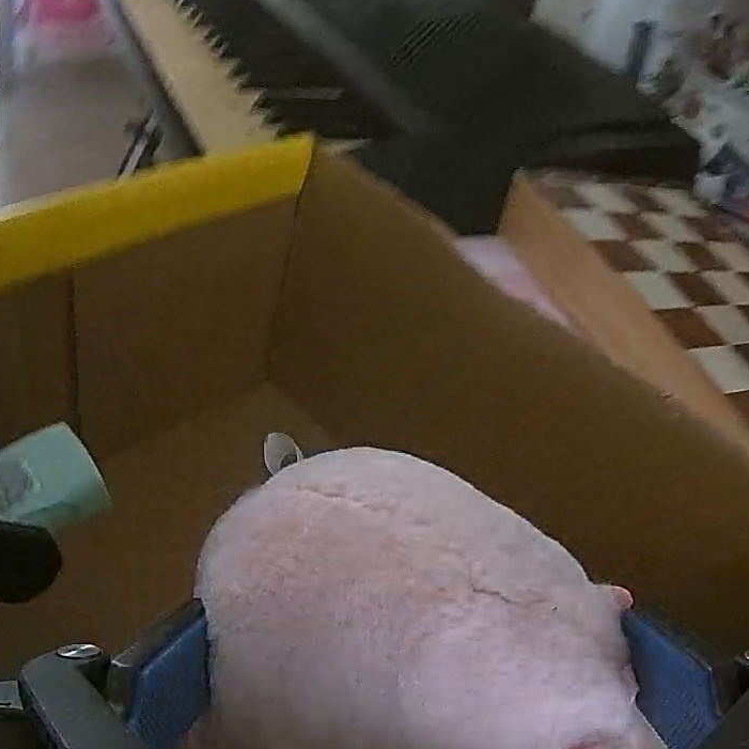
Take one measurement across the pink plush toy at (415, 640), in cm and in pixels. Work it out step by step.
Physical size ≈ 6.8 cm
Edges: (209, 632), (628, 650)
Size in pixels = √((628 - 209)² + (650 - 632)²) = 419 px
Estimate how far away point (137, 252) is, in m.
0.24
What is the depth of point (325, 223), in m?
0.28
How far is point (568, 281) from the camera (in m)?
0.43
